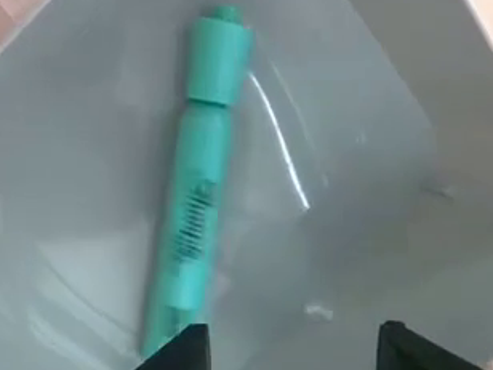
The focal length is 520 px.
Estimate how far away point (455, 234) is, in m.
0.176
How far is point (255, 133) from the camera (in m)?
0.181
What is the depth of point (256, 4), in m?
0.167
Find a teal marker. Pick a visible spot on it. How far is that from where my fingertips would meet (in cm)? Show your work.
Where the fingertips would meet: at (303, 349), depth: about 10.9 cm
Teal marker: at (221, 39), depth: about 15.9 cm
Forward = object depth - fingertip depth = 15.9 - 10.9 = 5.0 cm
Right of the fingertips: about -2.0 cm
Down from the fingertips: about -8.6 cm
Total distance = sqrt(forward^2 + right^2 + down^2) = sqrt(5.0^2 + (-2.0)^2 + (-8.6)^2) = 10.1 cm
